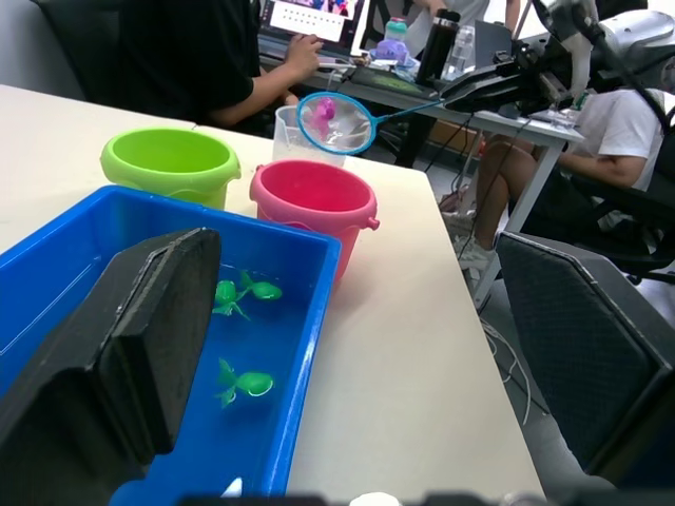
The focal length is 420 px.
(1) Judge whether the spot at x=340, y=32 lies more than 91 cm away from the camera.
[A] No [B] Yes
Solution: B
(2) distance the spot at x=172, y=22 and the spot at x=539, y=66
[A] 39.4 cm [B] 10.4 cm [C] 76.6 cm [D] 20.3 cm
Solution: C
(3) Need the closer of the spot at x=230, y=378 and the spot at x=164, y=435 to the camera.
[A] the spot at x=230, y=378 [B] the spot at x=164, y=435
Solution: B
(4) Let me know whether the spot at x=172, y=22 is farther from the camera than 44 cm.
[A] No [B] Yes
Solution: B
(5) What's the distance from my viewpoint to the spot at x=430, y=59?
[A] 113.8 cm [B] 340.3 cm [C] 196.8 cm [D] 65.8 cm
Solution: A
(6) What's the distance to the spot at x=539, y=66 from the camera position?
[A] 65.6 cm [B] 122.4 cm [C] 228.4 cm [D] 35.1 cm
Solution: D
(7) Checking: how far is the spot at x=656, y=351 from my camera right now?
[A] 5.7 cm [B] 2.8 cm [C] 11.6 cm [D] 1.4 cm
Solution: A
